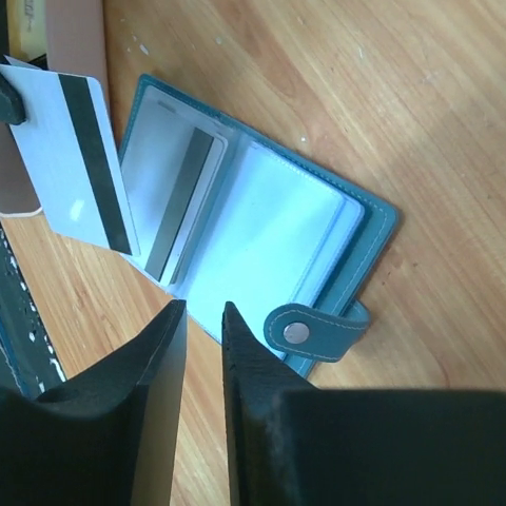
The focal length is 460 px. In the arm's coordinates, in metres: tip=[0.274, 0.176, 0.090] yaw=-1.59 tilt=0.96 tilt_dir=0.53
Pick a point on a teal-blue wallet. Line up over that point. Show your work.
Teal-blue wallet: at (265, 234)
Going straight down, the gripper lands at: (292, 284)
Error right in the picture ≈ -0.014 m
Error up in the picture ≈ 0.022 m
Picture right, in the arm's axes = (cos(yaw), sin(yaw)) = (cos(-1.59), sin(-1.59)) = (-0.019, -1.000)
Picture up, in the arm's axes = (-sin(yaw), cos(yaw)) = (1.000, -0.019)
Move = error right × picture right + error up × picture up = -0.014 × (-0.019, -1.000) + 0.022 × (1.000, -0.019) = (0.022, 0.014) m
New position = tip + move = (0.274, 0.176) + (0.022, 0.014) = (0.296, 0.190) m
Length of the move = √(0.022² + 0.014²) = 0.026 m
Lined up to begin with (within 0.02 m)? 0.026 ≥ 0.02, so no
